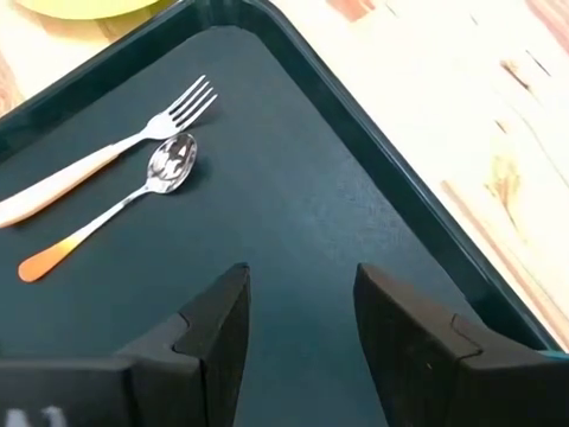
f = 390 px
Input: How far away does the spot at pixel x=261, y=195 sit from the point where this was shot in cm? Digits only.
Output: 29.8
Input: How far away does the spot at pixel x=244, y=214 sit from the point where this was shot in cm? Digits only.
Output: 29.6
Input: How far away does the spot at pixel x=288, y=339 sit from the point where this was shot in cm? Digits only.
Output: 27.4
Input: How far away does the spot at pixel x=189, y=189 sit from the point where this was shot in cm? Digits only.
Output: 30.3
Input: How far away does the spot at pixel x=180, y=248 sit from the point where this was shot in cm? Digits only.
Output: 29.2
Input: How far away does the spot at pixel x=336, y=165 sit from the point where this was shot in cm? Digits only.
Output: 30.0
